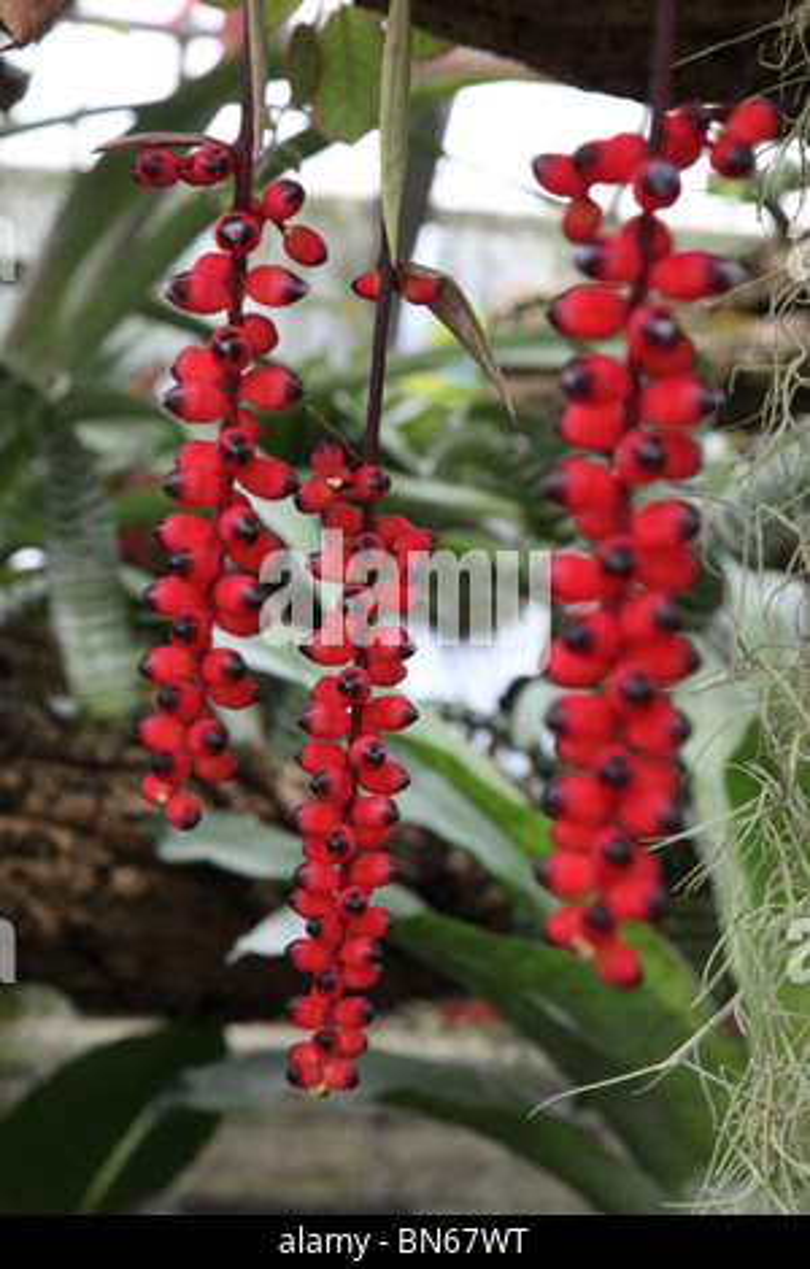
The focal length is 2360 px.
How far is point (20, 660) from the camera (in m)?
1.57
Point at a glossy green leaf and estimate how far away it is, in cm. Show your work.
Position in the image: (85, 573)
Endpoints: (55, 414), (109, 714)
Span in the image = √((109 − 55)² + (714 − 414)²) = 305 px
True span ≈ 17.0 cm
Depth = focal length × true span ÷ span in the image = 2360 × 17.0 ÷ 305 = 131.5 cm
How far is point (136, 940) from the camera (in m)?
1.44
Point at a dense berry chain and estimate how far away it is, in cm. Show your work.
Position in the image: (630, 522)
Endpoints: (598, 967), (679, 109)
Span in the image = √((679 − 598)² + (967 − 109)²) = 862 px
True span ≈ 19.4 cm
Depth = focal length × true span ÷ span in the image = 2360 × 19.4 ÷ 862 = 53.1 cm
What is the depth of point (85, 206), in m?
1.43
